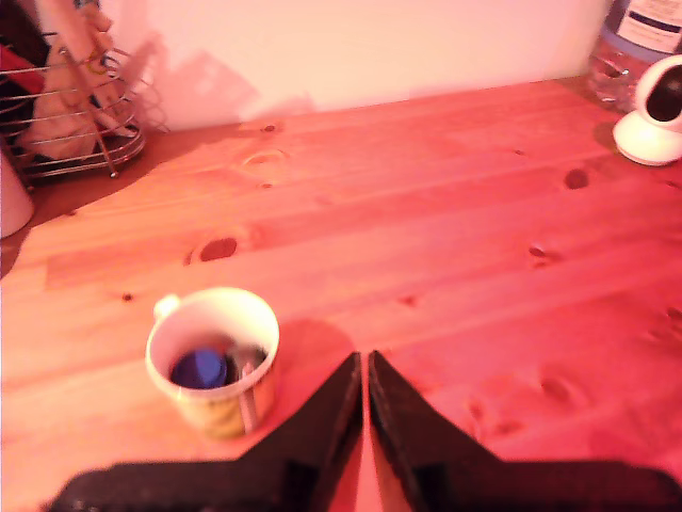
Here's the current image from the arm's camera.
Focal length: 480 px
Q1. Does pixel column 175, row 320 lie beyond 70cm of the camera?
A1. no

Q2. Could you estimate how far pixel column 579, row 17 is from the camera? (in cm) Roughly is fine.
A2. 66cm from the camera.

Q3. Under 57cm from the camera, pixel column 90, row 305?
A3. yes

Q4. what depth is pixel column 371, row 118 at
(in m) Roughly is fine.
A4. About 0.63m from the camera.

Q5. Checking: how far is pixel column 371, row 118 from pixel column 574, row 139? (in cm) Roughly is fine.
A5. My estimate is 26cm.

